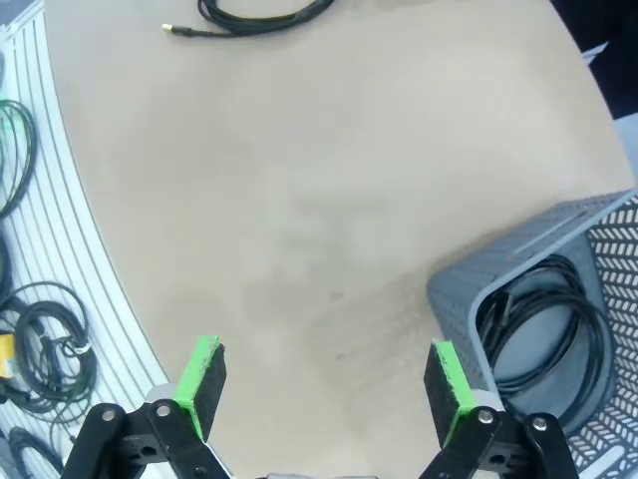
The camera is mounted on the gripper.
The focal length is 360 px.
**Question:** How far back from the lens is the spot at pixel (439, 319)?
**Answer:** Approximately 31.5 cm.

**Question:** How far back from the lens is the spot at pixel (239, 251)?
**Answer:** Approximately 33.0 cm.

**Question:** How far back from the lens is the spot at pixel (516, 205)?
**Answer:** Approximately 32.8 cm.

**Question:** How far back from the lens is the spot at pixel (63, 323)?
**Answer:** Approximately 46.1 cm.

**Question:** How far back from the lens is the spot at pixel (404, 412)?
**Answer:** Approximately 34.0 cm.

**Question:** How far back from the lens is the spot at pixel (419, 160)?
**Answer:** Approximately 32.5 cm.

